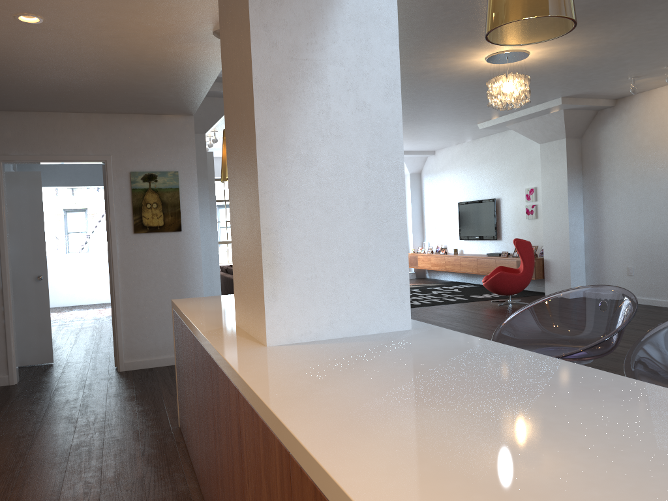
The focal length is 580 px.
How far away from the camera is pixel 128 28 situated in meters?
3.35

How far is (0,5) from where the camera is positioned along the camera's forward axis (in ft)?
9.67

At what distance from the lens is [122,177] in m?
5.62

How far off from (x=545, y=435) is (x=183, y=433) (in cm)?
296

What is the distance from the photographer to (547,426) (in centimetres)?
117

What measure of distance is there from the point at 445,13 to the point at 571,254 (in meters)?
5.68

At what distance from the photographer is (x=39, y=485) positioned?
307cm

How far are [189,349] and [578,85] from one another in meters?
6.53

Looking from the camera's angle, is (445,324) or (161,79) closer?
(161,79)

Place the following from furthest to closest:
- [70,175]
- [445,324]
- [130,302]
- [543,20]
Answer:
[70,175], [445,324], [130,302], [543,20]

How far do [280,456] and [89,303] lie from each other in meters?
11.6

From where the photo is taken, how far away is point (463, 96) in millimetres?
7830

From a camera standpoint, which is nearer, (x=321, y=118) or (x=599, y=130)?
(x=321, y=118)

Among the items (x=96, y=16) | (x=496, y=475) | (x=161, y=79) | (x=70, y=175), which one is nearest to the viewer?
(x=496, y=475)

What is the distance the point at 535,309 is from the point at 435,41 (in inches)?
148

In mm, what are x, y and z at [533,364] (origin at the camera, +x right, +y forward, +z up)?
(578, 1673, -331)

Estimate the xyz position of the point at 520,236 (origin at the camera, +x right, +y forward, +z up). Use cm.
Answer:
(346, 1072, 26)

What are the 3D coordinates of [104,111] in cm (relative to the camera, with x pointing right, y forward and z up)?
(-217, 549, 131)

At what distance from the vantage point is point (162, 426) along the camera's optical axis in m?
3.92

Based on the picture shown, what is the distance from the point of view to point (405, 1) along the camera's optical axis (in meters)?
4.41

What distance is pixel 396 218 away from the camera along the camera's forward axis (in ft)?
7.58

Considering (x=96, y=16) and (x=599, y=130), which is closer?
(x=96, y=16)

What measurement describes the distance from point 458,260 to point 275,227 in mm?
10161
